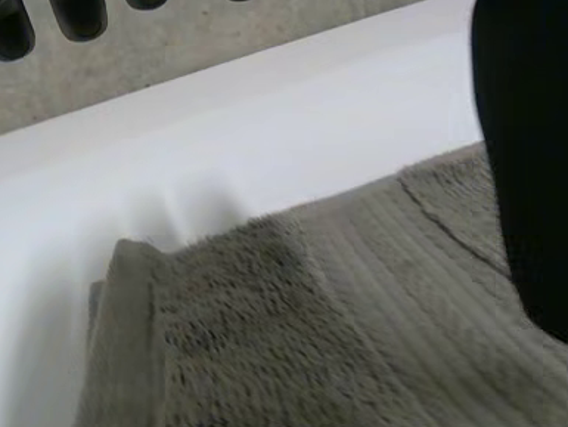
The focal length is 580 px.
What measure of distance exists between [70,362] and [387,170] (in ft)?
0.488

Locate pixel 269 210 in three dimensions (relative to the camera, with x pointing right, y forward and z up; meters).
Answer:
(-0.006, 0.245, 0.001)

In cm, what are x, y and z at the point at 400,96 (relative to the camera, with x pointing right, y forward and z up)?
(6.8, 34.1, 6.8)

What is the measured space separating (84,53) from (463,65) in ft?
1.098

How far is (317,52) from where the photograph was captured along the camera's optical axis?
50.6 centimetres

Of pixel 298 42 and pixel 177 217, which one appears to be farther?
pixel 298 42

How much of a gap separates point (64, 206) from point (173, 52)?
0.278 m

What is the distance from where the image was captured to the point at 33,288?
0.766 feet

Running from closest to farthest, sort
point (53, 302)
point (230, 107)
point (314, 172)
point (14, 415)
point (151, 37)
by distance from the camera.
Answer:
point (14, 415), point (53, 302), point (314, 172), point (230, 107), point (151, 37)

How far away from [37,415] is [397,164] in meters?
0.172

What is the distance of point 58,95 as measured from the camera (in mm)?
523

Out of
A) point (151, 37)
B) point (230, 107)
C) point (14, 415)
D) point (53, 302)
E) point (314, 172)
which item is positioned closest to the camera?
point (14, 415)

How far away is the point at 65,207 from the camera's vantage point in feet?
1.009

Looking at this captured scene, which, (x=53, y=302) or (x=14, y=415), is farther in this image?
(x=53, y=302)

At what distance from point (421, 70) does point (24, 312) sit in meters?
0.279

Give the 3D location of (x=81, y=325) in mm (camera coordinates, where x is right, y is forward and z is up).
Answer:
(-71, 200, -39)

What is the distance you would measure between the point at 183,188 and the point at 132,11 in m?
0.297

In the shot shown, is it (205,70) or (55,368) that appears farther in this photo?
(205,70)

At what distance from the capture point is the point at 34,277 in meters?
0.243

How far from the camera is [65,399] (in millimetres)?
167

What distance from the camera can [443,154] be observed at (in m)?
0.252

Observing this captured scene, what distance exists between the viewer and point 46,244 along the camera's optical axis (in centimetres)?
27.0

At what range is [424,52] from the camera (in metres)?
0.419
